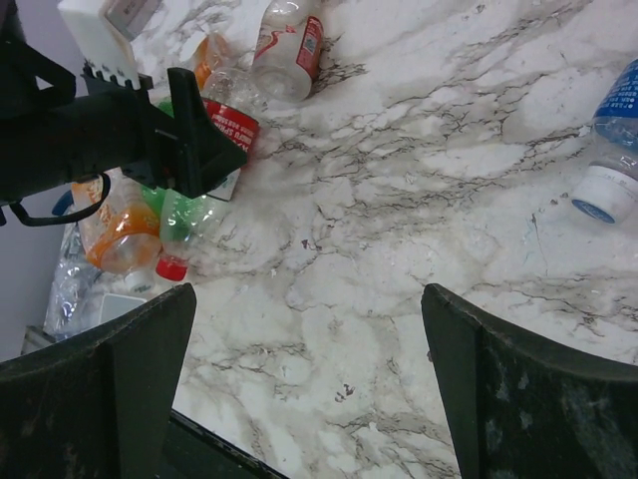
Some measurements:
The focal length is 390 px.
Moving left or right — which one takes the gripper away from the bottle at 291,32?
right

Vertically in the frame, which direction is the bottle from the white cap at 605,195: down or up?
up

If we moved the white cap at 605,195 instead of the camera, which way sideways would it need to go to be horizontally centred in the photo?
left

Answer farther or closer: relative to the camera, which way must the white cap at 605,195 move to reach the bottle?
farther

